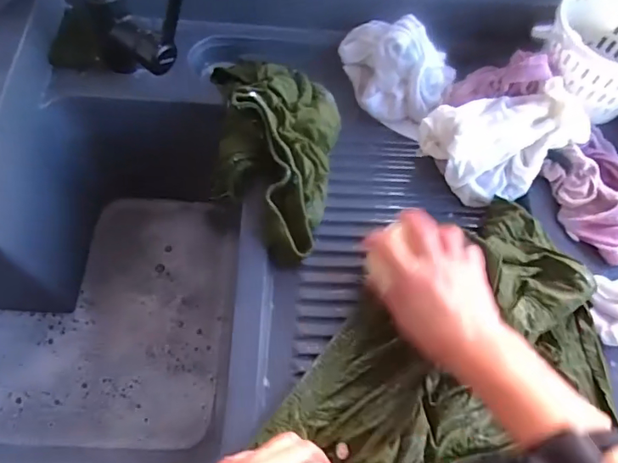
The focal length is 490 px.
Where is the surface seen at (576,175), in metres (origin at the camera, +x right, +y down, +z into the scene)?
(0.286, -0.059, 0.532)

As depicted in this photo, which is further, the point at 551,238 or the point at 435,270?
the point at 551,238

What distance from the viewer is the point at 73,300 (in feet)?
2.06

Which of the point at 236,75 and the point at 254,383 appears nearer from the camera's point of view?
the point at 254,383

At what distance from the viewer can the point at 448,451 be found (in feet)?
1.38

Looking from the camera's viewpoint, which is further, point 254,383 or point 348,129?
point 348,129

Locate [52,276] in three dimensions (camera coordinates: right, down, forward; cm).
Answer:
(-31.6, 5.6, 59.2)

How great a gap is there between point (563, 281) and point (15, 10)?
630mm

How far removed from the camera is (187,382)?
0.61m

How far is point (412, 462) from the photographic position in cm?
40.9

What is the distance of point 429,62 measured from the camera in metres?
0.57

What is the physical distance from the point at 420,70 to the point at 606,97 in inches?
7.88

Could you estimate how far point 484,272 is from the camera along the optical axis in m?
0.46

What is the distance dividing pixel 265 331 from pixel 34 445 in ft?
1.10

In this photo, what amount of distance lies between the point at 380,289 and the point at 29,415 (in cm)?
45.2

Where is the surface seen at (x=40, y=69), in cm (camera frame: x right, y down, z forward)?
(-30.1, -18.2, 54.6)

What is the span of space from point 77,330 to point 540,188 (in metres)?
0.58

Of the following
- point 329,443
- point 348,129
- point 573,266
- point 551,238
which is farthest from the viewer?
point 348,129

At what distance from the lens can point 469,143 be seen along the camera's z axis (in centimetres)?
50.9

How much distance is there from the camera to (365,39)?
59.4cm

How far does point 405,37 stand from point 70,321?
54.0cm

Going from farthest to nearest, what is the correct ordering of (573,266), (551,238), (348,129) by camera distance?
(348,129) > (551,238) > (573,266)

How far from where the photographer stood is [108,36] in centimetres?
52.7
